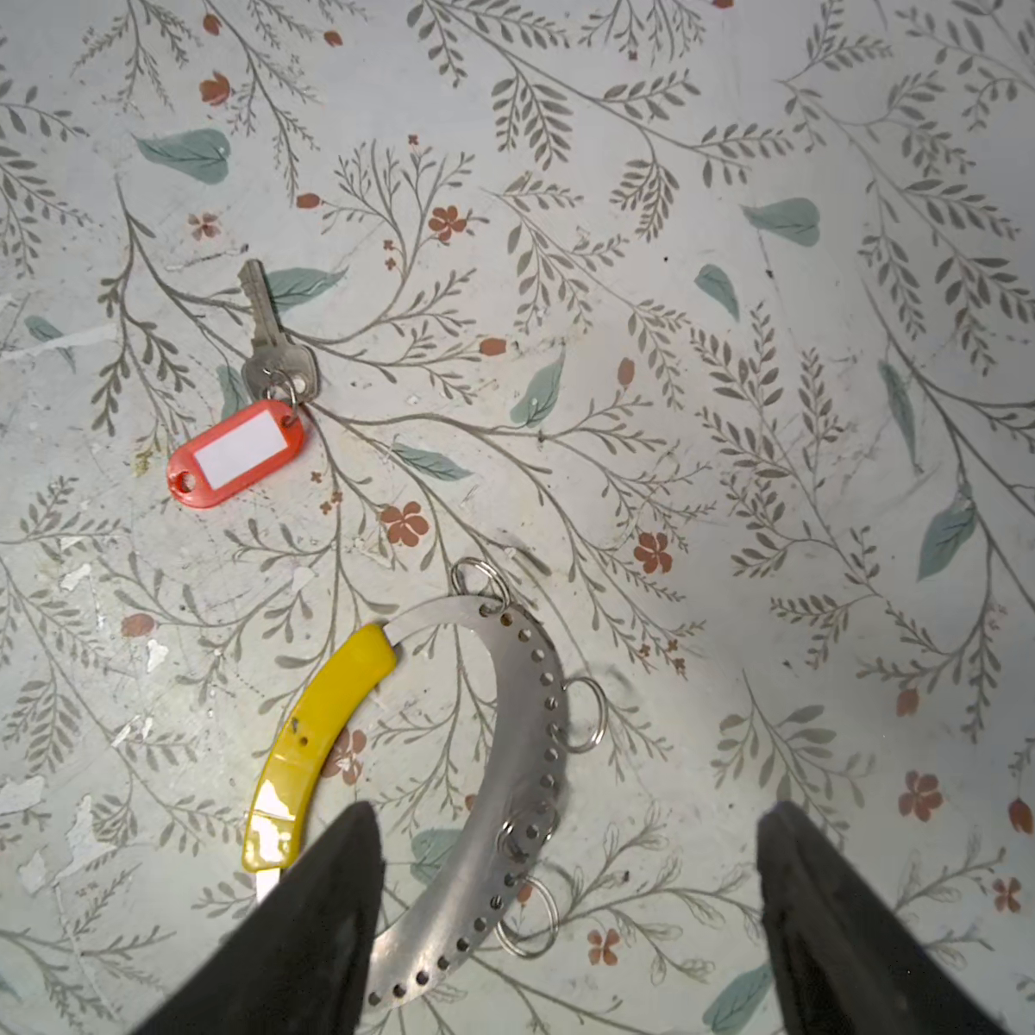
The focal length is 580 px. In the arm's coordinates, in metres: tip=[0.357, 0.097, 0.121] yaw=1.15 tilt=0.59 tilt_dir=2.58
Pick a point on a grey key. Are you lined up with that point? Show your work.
Grey key: at (279, 364)
Going straight down, the gripper lands at: (538, 698)
Gap right in the image ~ -0.091 m
Gap up in the image ~ 0.110 m
Image right, in the arm's axes = (cos(yaw), sin(yaw)) = (cos(1.15), sin(1.15)) = (0.408, 0.913)
Image up, in the arm's axes = (-sin(yaw), cos(yaw)) = (-0.913, 0.408)
Move = gap right * image right + gap up * image up = -0.091 * (0.408, 0.913) + 0.110 * (-0.913, 0.408) = (-0.138, -0.038) m
Target = tip + move = (0.357, 0.097) + (-0.138, -0.038) = (0.219, 0.059) m
Length of the move = sqrt((-0.138)**2 + (-0.038)**2) = 0.143 m
Lined up (within 0.02 m)? 0.143 >= 0.02, so no
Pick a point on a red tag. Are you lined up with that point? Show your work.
Red tag: at (251, 443)
Going straight down, the gripper lands at: (538, 698)
Gap right in the image ~ -0.099 m
Gap up in the image ~ 0.084 m
Image right, in the arm's axes = (cos(yaw), sin(yaw)) = (cos(1.15), sin(1.15)) = (0.408, 0.913)
Image up, in the arm's axes = (-sin(yaw), cos(yaw)) = (-0.913, 0.408)
Move = gap right * image right + gap up * image up = -0.099 * (0.408, 0.913) + 0.084 * (-0.913, 0.408) = (-0.117, -0.056) m
Target = tip + move = (0.357, 0.097) + (-0.117, -0.056) = (0.240, 0.041) m
Length of the move = sqrt((-0.117)**2 + (-0.056)**2) = 0.130 m
Lined up (within 0.02 m)? 0.130 >= 0.02, so no
